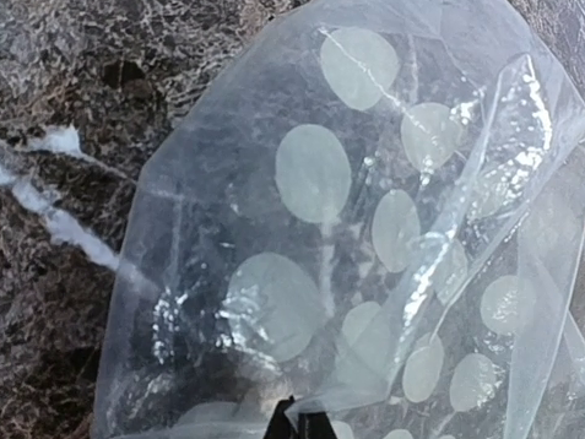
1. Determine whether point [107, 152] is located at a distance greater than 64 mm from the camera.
yes
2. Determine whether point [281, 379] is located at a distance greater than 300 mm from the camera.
no
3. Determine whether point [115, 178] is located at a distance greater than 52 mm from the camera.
yes
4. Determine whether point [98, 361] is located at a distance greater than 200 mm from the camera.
no
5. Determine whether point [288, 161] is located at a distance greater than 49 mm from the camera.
yes
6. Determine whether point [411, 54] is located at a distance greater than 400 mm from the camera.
no
